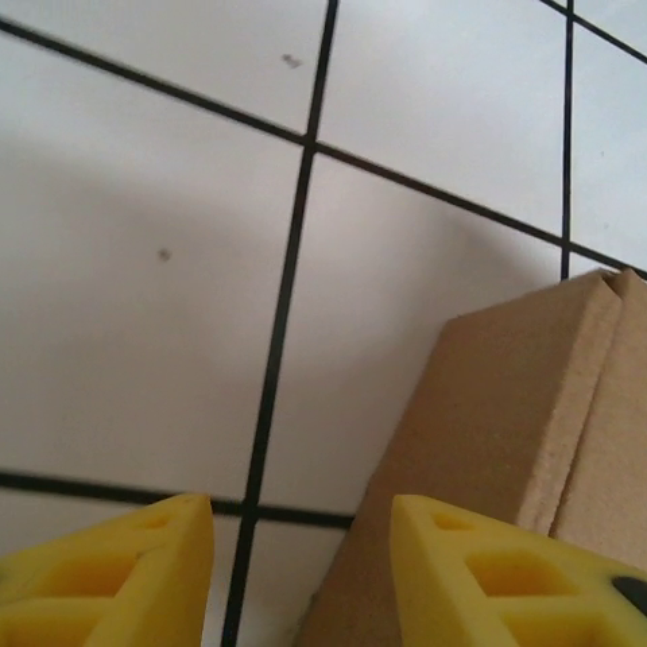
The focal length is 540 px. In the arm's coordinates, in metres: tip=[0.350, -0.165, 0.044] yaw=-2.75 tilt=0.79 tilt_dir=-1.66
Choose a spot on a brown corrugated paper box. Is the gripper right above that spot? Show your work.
Brown corrugated paper box: pixel (568, 411)
Spot straight below the gripper: (236, 501)
Gap right in the picture ≈ 0.049 m
Gap up in the picture ≈ 0.020 m
Picture right, in the arm's axes = (cos(yaw), sin(yaw)) = (cos(-2.75), sin(-2.75)) = (-0.924, -0.382)
Picture up, in the arm's axes = (-sin(yaw), cos(yaw)) = (0.382, -0.924)
Move = gap right · picture right + gap up · picture up = 0.049 · (-0.924, -0.382) + 0.020 · (0.382, -0.924) = (-0.038, -0.037) m
Goal = tip + move = (0.350, -0.165) + (-0.038, -0.037) = (0.312, -0.202) m
Length of the move = √((-0.038)² + (-0.037)²) = 0.053 m
Lined up (within 0.02 m)? 0.053 ≥ 0.02, so no
